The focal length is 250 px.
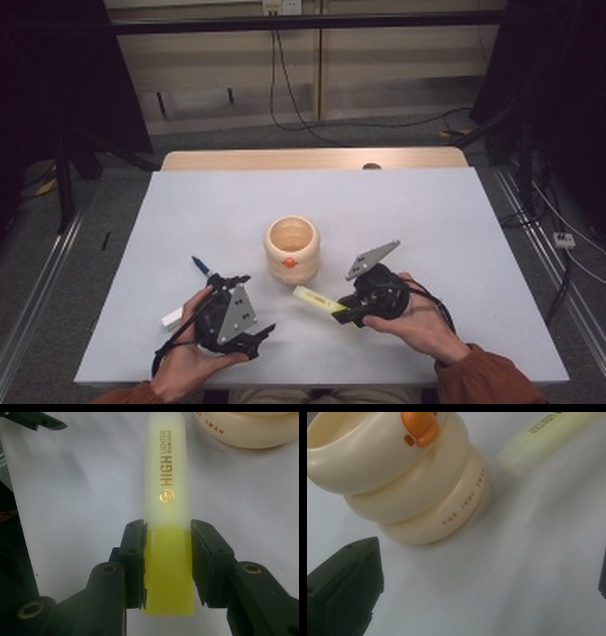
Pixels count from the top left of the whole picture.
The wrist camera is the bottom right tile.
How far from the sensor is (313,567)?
0.846 feet

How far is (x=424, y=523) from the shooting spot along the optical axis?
0.569ft

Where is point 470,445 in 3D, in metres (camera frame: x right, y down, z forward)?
(0.011, -0.060, 0.194)

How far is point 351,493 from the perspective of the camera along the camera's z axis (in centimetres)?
15.2

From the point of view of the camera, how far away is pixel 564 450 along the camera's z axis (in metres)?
0.190

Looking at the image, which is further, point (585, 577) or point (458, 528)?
point (458, 528)

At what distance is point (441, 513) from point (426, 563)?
4.5 centimetres

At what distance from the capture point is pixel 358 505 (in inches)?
6.49

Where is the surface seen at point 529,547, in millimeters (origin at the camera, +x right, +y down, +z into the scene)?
(47, 15, 159)

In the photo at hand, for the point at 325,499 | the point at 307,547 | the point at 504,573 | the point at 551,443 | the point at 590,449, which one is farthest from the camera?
the point at 325,499

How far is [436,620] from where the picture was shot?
16.1 centimetres

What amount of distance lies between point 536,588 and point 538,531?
1.51 inches

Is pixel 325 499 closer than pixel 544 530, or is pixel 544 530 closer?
pixel 544 530

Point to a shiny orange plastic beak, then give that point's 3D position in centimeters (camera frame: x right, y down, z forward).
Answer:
(419, 422), at (-1.9, -5.1, 12.9)

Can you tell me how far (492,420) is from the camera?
254mm

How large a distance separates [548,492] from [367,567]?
5.45 inches

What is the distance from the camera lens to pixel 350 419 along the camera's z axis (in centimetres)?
18.8

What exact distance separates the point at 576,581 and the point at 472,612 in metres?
0.063
